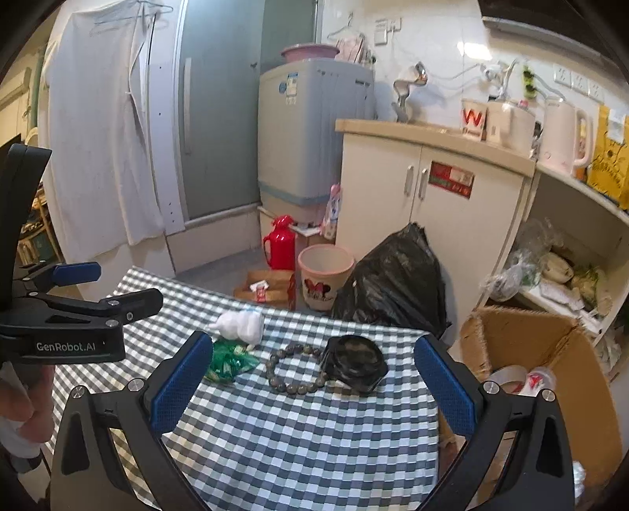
Find the distance between the point at (407, 194) and the camera. Measure in centimetres.
74.8
How far does the camera sit from the point at (425, 120), in centimetres?
92.9
Quick check: how far is the point at (285, 69) from the point at (425, 120), in centimetres?
68.6
Tell me the distance from the viewpoint to the point at (252, 246). Measure in centimetres.
153.5
Tell me how far into the scene the point at (315, 377) sits, measured from the camera. Measure in centimetres.
27.0
Give the depth of the point at (285, 69) relative to the camera. Measure in centimetres.
79.5
distance camera the point at (314, 295)
Measure in centimetres.
102.6
camera to the point at (213, 297) distance pls
Measure in centimetres.
37.6
